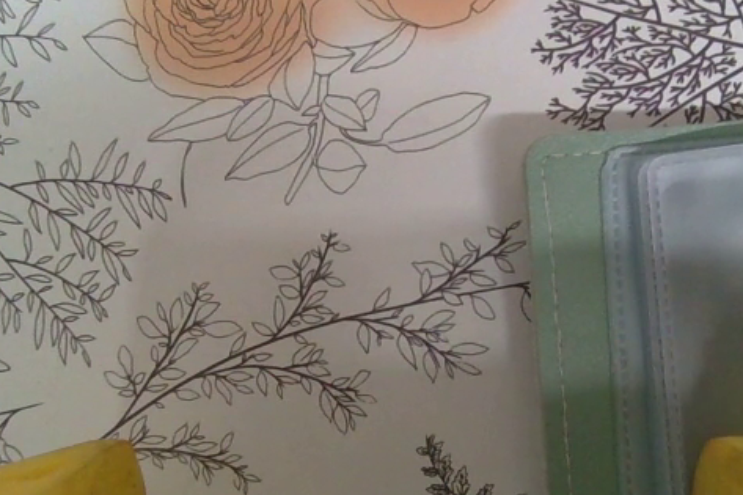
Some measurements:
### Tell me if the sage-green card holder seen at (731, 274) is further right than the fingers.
yes

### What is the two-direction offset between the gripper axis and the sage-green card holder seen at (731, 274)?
0.045 m right, 0.026 m up

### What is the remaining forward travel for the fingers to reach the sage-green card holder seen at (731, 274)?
0.013 m

